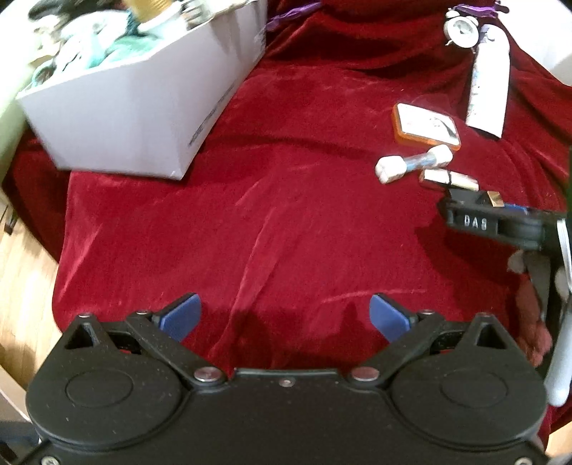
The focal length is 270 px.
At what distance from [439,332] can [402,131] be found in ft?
0.803

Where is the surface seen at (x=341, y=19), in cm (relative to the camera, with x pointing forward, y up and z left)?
(28.4, 30.4, -7.8)

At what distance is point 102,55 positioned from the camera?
0.138 m

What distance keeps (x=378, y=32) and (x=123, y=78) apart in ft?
1.101

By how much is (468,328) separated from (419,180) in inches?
8.20

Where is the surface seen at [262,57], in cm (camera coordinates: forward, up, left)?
(38.6, 30.2, 4.2)

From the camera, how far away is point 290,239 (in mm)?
214

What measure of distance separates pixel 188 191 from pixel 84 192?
127 millimetres

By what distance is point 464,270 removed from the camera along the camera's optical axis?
203 millimetres

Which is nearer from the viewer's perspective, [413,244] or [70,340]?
[70,340]

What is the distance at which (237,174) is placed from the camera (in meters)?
0.241

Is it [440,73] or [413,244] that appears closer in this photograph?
[413,244]

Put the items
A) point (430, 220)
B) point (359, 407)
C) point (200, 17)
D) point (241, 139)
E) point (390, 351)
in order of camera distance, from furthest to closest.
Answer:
1. point (241, 139)
2. point (430, 220)
3. point (200, 17)
4. point (390, 351)
5. point (359, 407)

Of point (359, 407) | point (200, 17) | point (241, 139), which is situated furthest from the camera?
point (241, 139)

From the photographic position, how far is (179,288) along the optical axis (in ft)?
0.631

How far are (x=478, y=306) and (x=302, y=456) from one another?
225mm

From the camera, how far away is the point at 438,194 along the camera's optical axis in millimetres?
244

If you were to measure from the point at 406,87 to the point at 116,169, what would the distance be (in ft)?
1.331

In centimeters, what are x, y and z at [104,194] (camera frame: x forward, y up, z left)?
(22.1, 3.9, 18.4)

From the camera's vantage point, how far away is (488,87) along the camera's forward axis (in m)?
0.263

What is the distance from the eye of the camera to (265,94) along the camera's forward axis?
0.298 m

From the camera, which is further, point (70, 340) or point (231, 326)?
point (231, 326)

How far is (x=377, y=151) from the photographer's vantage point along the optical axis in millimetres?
265
